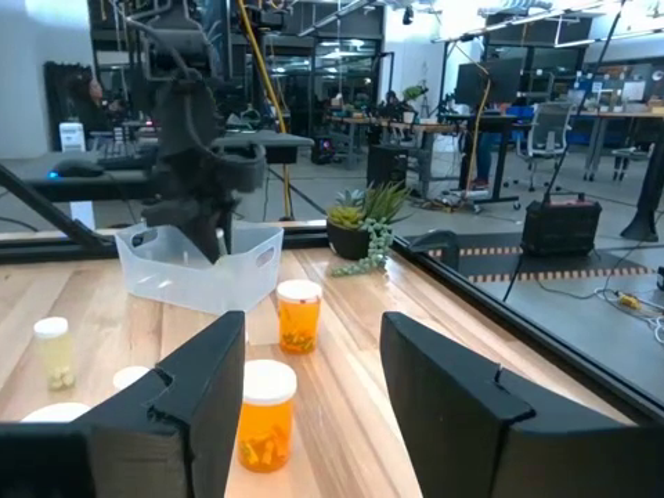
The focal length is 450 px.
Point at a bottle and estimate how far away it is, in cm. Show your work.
Location: (267, 412)
Edges: (261, 472), (272, 360)
Size in the image = sqrt((272 - 261)^2 + (472 - 360)^2) = 113 px
Actual size: about 7.7 cm
Depth = focal length * actual size / size in the image = 450 * 7.7 / 113 = 30.7 cm
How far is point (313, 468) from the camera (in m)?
0.317
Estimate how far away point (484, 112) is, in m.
3.689
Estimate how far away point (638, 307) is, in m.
2.476
